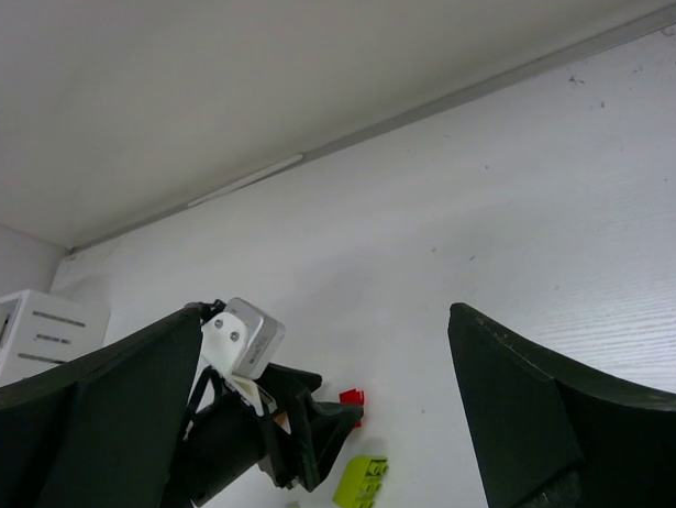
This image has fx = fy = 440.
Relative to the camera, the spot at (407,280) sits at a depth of 17.2 inches.
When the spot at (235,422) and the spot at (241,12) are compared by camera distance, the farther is the spot at (241,12).
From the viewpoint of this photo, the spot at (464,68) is 18.7 inches away.
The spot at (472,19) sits 16.6 inches from the camera.
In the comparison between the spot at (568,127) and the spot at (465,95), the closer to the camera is the spot at (568,127).
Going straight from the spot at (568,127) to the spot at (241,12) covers 13.1 inches.
